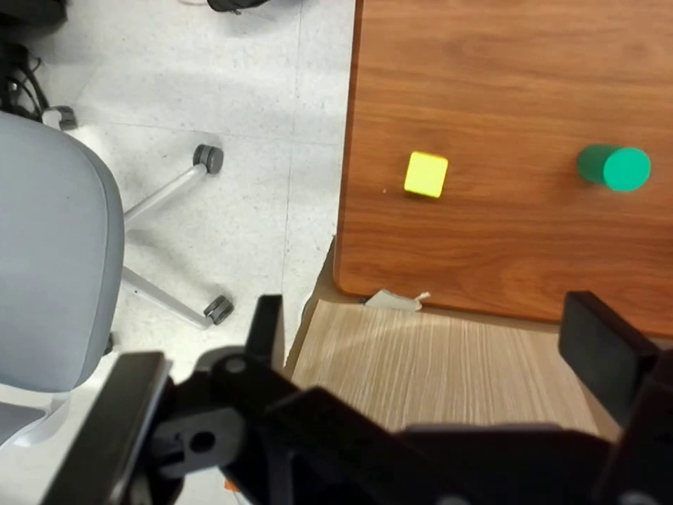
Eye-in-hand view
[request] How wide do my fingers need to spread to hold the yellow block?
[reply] Approximately 3.0cm.
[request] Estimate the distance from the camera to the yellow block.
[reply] The yellow block sits about 41.8cm away.
